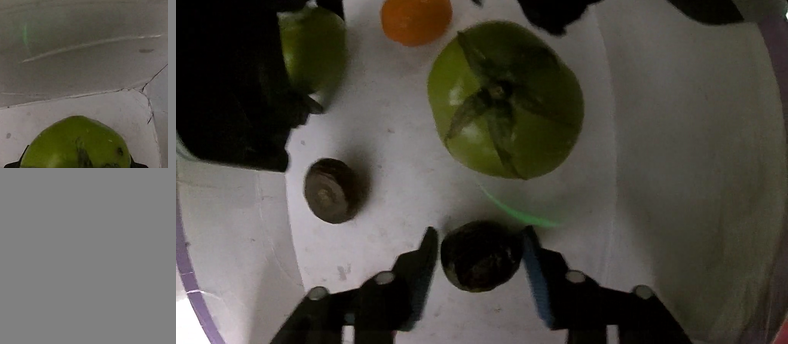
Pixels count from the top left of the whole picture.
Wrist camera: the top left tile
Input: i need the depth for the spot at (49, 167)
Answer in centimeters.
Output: I'd estimate 6.8 centimeters.
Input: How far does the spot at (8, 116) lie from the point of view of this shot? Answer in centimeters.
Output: Maybe 13.5 centimeters.
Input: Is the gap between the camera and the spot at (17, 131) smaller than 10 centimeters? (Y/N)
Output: N
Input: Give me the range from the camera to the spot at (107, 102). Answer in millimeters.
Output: Looks like 139 millimeters.
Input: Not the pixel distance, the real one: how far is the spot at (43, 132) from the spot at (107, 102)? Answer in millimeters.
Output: Roughly 68 millimeters in a straight line.
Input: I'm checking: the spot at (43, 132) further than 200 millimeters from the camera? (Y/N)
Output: N
